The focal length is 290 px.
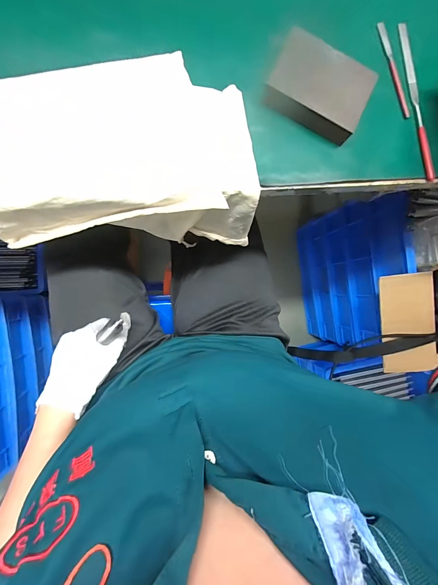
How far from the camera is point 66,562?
6.10 inches

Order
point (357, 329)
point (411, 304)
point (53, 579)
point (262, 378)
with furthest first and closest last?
point (357, 329)
point (411, 304)
point (262, 378)
point (53, 579)

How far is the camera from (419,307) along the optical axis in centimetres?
53.0

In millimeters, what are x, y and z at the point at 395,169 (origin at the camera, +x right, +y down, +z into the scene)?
(192, -134, 313)

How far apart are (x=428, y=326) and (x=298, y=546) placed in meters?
0.529

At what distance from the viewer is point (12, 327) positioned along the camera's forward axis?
0.696 metres

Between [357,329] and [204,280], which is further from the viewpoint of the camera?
[357,329]

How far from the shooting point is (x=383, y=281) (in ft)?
1.706

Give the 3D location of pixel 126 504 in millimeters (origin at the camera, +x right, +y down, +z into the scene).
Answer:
(-56, 128, 174)

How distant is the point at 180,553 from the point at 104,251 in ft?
1.535

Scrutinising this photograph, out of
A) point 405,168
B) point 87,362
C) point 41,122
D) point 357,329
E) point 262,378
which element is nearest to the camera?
point 262,378

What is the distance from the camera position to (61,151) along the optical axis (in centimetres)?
27.4

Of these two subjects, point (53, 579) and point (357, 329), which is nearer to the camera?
point (53, 579)

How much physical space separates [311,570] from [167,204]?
283 mm

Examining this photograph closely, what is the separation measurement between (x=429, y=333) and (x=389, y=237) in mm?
215

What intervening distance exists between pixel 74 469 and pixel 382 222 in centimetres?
69.6

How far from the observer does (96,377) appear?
358mm

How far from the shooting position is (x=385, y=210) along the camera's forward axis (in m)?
0.626

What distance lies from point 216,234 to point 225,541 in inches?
12.39

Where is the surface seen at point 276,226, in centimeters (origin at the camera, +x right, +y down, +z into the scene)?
(21.7, -24.9, 108.9)

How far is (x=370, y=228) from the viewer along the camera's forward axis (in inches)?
26.32

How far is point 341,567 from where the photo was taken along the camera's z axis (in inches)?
5.15

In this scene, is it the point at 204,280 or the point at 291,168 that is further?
the point at 204,280
